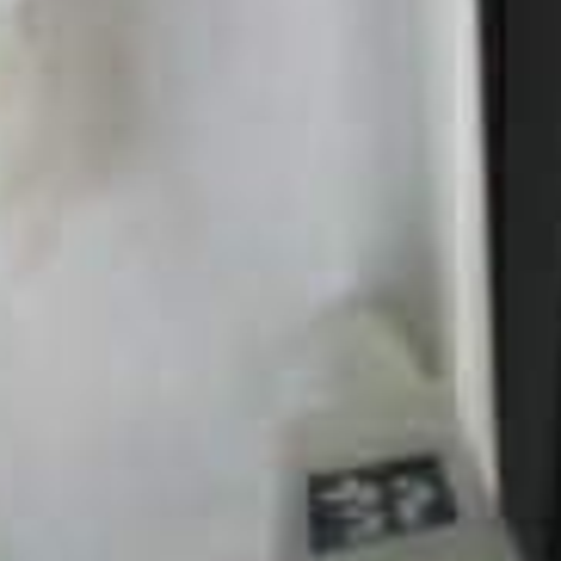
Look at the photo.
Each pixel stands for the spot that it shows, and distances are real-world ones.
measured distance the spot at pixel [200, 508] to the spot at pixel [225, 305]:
1 inch.
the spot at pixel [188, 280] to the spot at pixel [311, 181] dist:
1 inch.
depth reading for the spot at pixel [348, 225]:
8 inches.
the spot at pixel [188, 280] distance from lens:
8 inches.
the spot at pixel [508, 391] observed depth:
8 inches.
